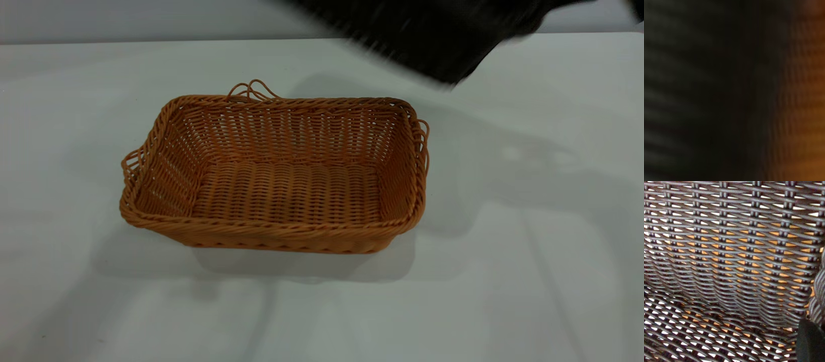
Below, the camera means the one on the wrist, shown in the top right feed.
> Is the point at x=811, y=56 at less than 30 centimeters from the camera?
no
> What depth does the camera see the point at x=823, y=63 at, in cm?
47.5 centimeters
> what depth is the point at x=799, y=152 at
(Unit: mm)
473 millimeters
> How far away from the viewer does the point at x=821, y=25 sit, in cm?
47.5 centimeters
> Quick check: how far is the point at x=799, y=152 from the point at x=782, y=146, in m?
0.016 meters
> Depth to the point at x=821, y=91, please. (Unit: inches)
18.7 inches
